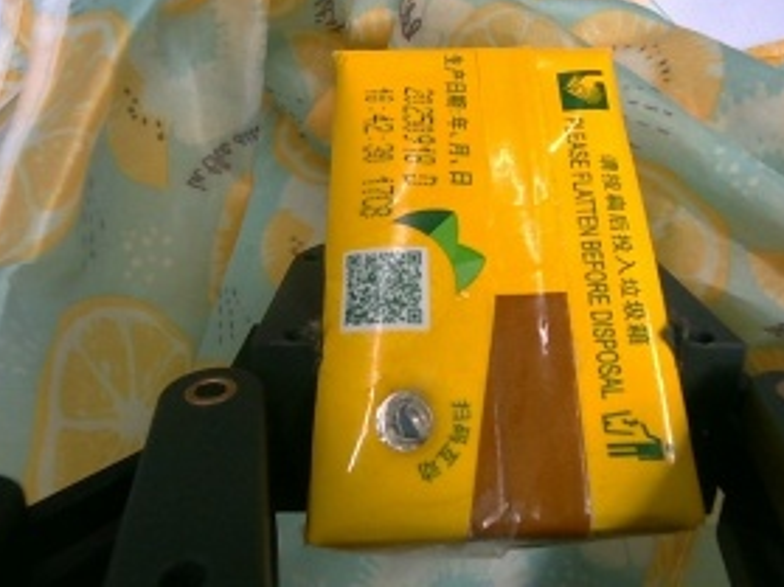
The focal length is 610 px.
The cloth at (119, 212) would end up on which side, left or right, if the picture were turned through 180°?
right
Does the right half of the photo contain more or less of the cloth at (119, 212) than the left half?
less
